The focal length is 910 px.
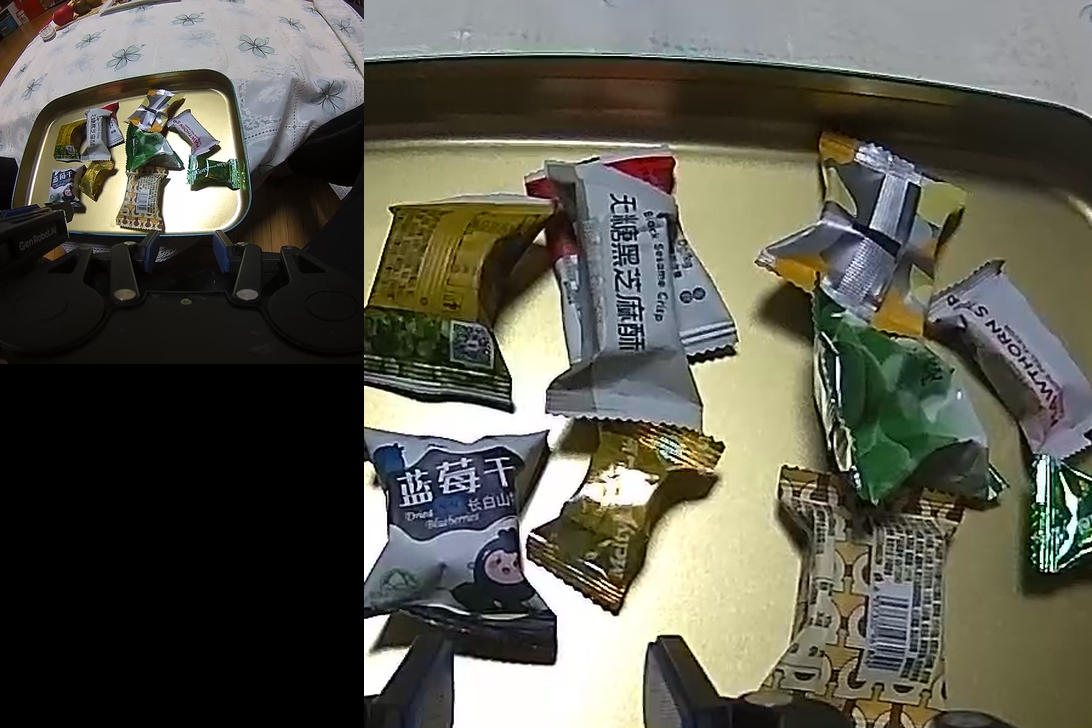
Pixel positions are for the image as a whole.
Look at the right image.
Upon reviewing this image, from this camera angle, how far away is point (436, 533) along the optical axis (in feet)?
0.668

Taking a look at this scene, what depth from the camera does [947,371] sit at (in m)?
0.247

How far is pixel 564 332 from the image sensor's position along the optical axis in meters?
0.258

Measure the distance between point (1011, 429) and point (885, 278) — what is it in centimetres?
6.0

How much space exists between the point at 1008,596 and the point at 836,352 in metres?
0.086

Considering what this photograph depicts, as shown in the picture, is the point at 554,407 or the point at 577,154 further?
the point at 577,154

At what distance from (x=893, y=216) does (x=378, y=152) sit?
170mm

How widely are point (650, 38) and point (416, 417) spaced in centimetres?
17.7

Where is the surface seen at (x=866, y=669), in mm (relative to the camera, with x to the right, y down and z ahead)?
(36, 74, 215)

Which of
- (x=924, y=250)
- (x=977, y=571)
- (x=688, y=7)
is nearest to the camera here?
(x=977, y=571)

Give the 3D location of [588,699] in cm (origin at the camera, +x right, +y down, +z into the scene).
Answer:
(-3.4, 8.5, 21.8)

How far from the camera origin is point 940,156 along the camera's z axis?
31.0cm

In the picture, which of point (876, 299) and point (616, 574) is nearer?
point (616, 574)

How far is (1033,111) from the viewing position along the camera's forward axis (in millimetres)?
291

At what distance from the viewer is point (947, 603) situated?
24.3cm

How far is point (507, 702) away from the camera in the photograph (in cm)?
21.4

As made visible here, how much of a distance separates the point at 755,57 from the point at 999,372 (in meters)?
0.154

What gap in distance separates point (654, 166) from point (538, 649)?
15.3cm

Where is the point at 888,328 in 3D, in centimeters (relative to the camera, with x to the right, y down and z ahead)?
(4.7, -1.1, 26.2)

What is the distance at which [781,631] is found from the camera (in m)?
0.234

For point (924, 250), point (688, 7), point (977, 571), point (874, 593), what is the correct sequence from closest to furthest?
point (874, 593) < point (977, 571) < point (924, 250) < point (688, 7)

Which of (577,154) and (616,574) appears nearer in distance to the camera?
(616,574)

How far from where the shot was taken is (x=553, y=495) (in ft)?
0.788
